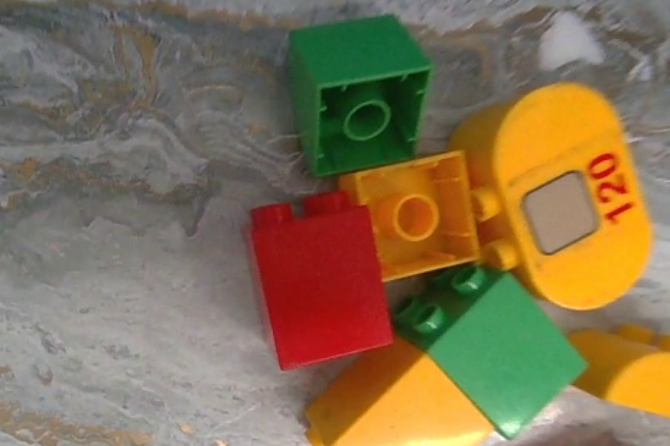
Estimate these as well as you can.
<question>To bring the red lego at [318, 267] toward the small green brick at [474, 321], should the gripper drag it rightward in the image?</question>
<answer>yes</answer>
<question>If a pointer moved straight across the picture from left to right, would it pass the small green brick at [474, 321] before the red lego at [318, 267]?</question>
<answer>no</answer>
